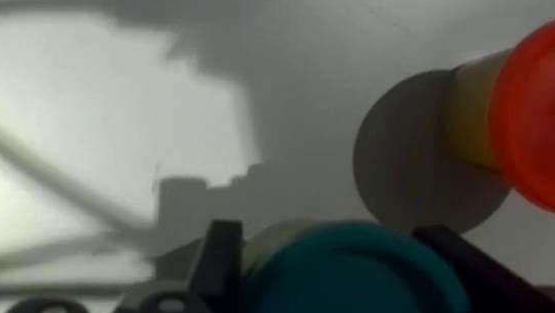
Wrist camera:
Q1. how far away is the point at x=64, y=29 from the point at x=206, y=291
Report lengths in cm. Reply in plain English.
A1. The distance from the point at x=206, y=291 to the point at x=64, y=29 is 12.1 cm.

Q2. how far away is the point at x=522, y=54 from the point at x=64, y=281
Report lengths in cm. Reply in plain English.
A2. The distance from the point at x=64, y=281 to the point at x=522, y=54 is 14.6 cm.

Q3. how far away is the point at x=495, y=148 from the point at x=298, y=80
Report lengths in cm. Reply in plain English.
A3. The distance from the point at x=298, y=80 to the point at x=495, y=148 is 6.5 cm.

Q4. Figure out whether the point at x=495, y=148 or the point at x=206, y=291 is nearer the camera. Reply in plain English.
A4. Comparing how far the point at x=206, y=291 and the point at x=495, y=148 are from the camera, the nearer is the point at x=206, y=291.

